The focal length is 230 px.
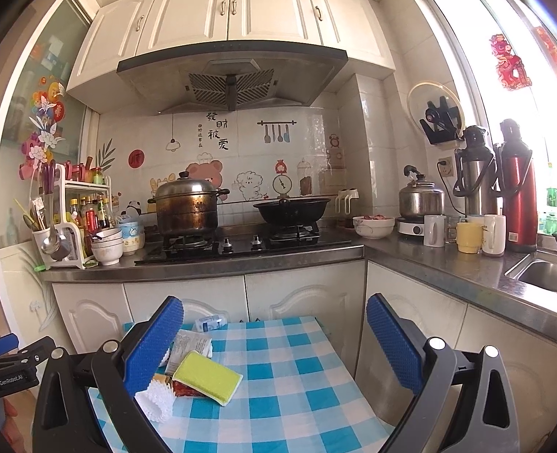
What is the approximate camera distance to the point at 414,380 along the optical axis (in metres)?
0.060

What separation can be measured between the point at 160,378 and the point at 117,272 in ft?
1.234

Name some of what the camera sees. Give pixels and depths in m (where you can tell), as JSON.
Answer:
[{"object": "sink", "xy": [542, 275]}, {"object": "sponge", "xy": [208, 378], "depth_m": 0.359}]

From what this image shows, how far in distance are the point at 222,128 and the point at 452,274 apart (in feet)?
3.841

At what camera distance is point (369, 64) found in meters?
0.825

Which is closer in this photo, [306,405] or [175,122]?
[306,405]

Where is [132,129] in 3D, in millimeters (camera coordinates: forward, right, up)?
(999, -826, 560)

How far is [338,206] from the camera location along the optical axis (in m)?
1.083

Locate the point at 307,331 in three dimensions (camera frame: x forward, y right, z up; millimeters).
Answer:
(592, 83, -299)

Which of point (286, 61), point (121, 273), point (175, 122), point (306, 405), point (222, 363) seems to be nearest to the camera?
point (306, 405)

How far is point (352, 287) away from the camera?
733 mm

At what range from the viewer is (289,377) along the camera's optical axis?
406mm

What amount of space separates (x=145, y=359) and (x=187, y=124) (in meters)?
1.243

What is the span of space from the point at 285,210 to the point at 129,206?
880mm

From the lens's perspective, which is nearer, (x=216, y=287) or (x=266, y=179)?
(x=216, y=287)

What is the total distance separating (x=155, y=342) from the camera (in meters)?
0.081

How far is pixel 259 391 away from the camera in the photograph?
367 millimetres

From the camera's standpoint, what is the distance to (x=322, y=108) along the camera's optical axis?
3.885 feet
